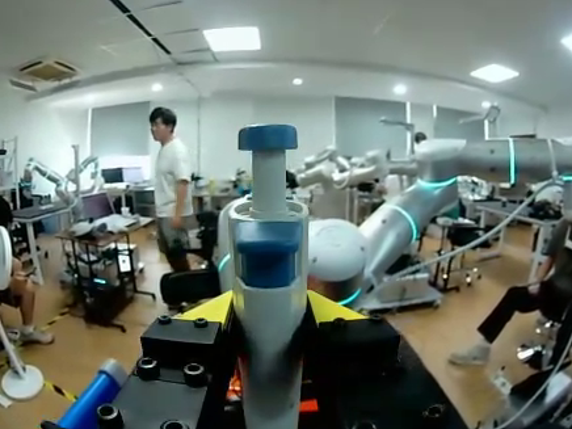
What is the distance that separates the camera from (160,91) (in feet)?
13.541

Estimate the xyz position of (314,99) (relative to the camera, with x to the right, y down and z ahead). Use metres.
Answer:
(0.555, -2.160, 4.916)

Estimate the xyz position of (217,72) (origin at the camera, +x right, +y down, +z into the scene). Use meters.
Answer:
(-0.969, -2.015, 3.521)

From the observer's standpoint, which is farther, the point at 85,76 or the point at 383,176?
the point at 85,76

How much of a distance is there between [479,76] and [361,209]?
310.7cm

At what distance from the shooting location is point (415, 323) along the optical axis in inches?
76.52

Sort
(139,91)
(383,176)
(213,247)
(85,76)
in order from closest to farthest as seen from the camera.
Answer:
(383,176)
(213,247)
(85,76)
(139,91)

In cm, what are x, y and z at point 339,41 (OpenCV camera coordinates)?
(64.8, -197.2, 272.1)

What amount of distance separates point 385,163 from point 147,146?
4.513 meters

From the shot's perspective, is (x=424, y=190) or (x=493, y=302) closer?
(x=424, y=190)

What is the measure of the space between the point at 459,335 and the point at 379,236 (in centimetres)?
189.1

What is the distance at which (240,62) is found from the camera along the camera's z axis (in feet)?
10.839

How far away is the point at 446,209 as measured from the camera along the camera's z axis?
0.596 meters

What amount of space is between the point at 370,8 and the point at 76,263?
322.9 cm

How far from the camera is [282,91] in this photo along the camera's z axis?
474.6cm

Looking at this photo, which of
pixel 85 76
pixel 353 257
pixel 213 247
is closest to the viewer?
pixel 353 257

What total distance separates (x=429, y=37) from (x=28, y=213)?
189.69 inches

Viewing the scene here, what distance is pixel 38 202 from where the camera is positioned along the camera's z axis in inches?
106.67

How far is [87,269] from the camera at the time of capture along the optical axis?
2.085 m

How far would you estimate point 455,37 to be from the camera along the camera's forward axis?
214.7 cm

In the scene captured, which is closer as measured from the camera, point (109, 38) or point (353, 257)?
point (353, 257)

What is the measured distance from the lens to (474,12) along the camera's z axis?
156.7cm

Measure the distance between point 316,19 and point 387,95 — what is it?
301.3 cm
